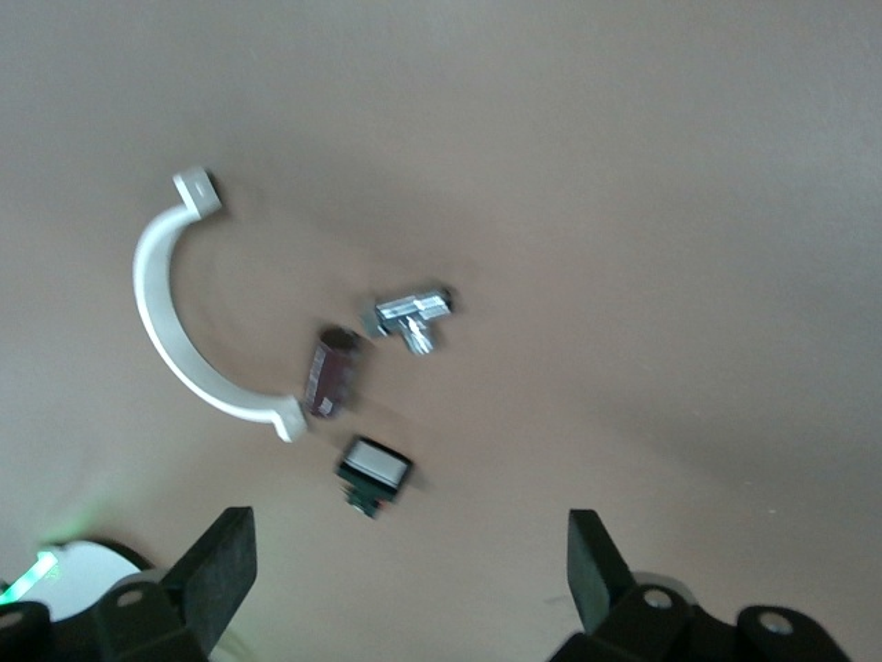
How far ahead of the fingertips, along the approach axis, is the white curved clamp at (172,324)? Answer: 25.2 cm ahead.
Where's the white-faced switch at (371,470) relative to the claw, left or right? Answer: From what I can see, left.
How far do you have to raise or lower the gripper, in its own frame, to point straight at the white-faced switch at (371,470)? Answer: In the tool frame, the vertical correction needed to align with the white-faced switch at (371,470) is 5.4 cm down.
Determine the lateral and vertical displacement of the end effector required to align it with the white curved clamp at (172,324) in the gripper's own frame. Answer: To center the white curved clamp at (172,324) on the tool axis, the gripper moves 20.1 cm to the left and 5.0 cm up.
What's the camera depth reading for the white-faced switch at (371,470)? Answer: Roughly 38.8 cm.
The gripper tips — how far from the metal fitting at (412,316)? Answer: About 18.3 cm from the metal fitting at (412,316).
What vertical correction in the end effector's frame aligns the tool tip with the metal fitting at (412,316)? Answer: The gripper's vertical error to the metal fitting at (412,316), expressed in its own frame, is 6.0 cm up.
